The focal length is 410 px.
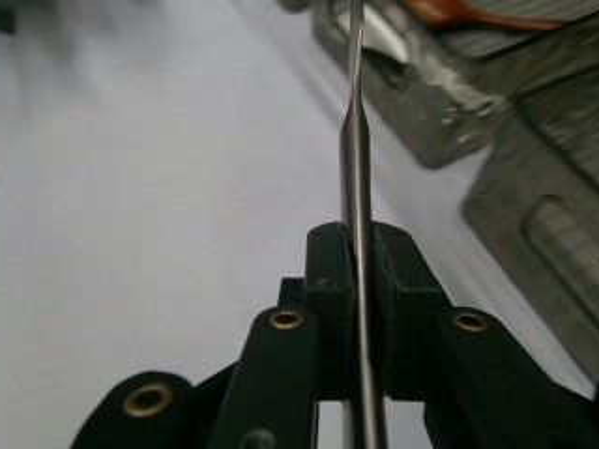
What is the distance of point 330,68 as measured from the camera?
0.280 m

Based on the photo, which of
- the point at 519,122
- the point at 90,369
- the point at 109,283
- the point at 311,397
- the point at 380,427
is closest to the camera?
the point at 311,397

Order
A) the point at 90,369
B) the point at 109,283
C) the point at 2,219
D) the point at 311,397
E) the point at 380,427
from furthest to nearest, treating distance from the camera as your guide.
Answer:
the point at 2,219 → the point at 109,283 → the point at 90,369 → the point at 380,427 → the point at 311,397

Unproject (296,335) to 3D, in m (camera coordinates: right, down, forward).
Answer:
(0.000, 0.018, 0.066)

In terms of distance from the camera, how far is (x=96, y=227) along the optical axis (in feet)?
0.744

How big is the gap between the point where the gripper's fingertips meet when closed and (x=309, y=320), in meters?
0.045

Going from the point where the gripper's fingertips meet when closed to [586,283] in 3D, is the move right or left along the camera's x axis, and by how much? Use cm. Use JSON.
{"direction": "right", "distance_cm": 9.9}

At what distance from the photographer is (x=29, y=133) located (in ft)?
0.872

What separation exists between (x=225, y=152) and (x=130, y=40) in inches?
5.50

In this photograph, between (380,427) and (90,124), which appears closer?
(380,427)

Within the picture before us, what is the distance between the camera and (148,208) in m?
0.231

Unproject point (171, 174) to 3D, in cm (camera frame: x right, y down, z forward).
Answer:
(-7.5, -2.9, 24.2)

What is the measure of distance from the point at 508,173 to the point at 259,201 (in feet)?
0.415

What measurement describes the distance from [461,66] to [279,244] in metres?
0.120

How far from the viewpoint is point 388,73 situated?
0.223m

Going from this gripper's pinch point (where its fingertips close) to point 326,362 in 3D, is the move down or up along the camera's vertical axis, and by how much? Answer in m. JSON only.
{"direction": "down", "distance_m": 0.019}

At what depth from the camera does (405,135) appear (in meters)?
0.236

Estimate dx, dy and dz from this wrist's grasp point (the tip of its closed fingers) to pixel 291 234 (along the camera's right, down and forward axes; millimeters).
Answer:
(-17, -1, 105)

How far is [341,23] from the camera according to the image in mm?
249

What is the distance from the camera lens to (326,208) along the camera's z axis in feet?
0.736

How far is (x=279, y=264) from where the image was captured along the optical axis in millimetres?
209

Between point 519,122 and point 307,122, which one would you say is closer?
point 519,122

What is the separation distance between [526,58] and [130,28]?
280 millimetres

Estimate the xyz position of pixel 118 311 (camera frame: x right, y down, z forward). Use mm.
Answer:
(-88, 42, 201)

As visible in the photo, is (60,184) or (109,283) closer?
(109,283)

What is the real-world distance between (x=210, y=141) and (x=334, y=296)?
0.200 meters

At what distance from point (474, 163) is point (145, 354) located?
0.203m
